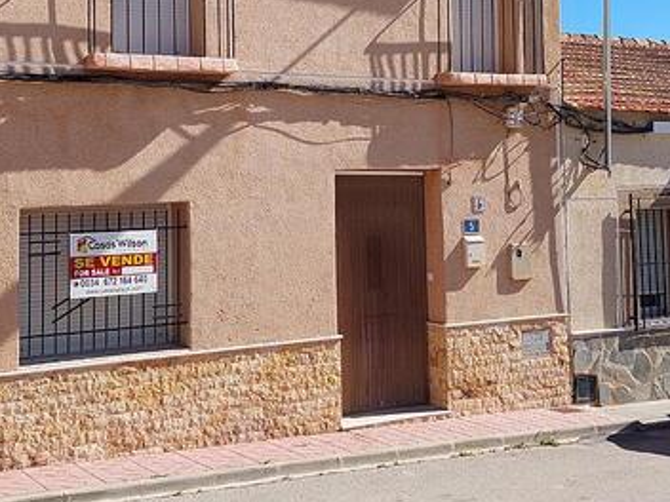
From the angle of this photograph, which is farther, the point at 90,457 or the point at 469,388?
the point at 469,388

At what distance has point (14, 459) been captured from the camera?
9.06m

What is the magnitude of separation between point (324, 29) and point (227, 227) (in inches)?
81.6

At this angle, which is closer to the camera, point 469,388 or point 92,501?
point 92,501

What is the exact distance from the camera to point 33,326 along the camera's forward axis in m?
9.36

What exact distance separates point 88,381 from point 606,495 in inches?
162

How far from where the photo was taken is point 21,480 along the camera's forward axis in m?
8.71

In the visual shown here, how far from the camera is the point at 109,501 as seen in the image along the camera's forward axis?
8.42 m

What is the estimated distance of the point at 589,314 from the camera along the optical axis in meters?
11.9

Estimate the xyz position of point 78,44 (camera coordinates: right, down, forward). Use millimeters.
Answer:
(-2096, -1692, 9232)

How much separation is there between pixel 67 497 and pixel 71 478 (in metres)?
0.47

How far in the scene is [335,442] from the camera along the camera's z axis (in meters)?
10.1

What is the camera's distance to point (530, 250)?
11.5 m

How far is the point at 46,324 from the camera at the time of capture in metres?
9.40

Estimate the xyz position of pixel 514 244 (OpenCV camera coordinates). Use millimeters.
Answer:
(1816, -70, 11405)

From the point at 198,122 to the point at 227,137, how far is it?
11.7 inches

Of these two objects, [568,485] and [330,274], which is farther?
[330,274]

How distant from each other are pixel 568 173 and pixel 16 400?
234 inches

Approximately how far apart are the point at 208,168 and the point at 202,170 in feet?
0.18

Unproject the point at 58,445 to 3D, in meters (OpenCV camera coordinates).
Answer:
(-2.17, 1.52, 9.20)

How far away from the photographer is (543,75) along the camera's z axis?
37.5 ft
